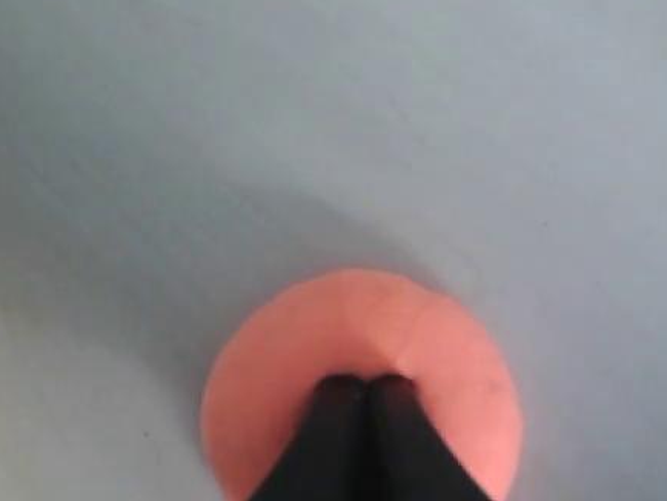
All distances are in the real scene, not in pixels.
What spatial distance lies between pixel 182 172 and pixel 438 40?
5.1 centimetres

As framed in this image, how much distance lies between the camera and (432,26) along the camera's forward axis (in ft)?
0.44

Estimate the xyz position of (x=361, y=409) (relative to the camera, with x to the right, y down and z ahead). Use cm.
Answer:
(0.4, 2.2, 10.6)

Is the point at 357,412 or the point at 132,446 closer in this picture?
the point at 357,412

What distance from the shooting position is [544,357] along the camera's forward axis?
0.12 metres

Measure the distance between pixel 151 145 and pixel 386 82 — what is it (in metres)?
0.04

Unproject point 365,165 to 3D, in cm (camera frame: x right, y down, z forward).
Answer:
(0.6, -1.5, 13.2)

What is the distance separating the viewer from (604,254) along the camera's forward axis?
0.409 ft

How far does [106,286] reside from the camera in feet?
0.45

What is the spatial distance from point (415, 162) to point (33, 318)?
2.87 inches

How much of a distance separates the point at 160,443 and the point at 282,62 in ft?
0.23

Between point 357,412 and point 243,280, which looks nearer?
point 357,412

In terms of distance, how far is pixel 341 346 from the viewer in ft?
0.39

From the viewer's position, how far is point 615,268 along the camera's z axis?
0.12 m

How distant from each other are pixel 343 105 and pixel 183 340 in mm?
50

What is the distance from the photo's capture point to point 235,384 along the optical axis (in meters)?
0.12

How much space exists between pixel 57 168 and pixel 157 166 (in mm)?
19

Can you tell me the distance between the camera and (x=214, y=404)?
123 millimetres

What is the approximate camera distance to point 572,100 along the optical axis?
128 mm

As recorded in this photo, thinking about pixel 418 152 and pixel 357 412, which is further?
pixel 418 152

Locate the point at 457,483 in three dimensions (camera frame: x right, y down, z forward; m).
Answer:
(0.014, 0.026, 0.086)
